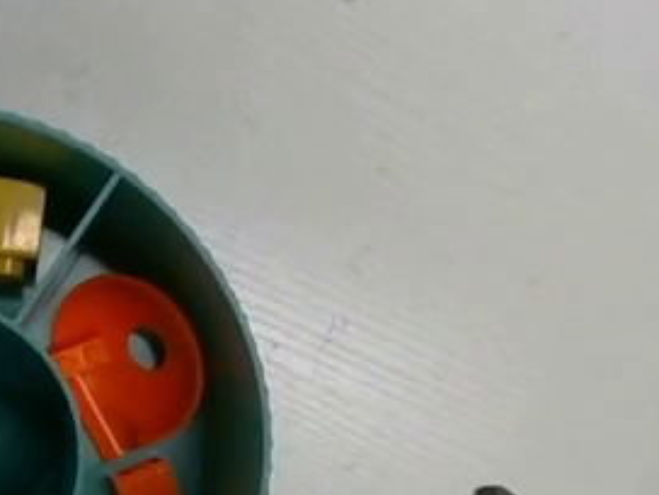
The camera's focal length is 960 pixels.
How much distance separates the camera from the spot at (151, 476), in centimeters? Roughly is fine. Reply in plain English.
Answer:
The z-distance from the camera to the spot at (151, 476) is 25 cm.
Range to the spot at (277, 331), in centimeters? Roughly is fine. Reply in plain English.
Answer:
The spot at (277, 331) is at a depth of 32 cm.
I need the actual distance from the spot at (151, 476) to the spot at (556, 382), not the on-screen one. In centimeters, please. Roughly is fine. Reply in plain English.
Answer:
The spot at (151, 476) and the spot at (556, 382) are 16 cm apart.
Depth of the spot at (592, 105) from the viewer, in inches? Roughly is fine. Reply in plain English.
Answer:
The spot at (592, 105) is at a depth of 14 in.
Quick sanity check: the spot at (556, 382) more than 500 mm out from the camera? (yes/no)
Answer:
no
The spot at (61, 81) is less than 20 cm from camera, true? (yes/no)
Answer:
no
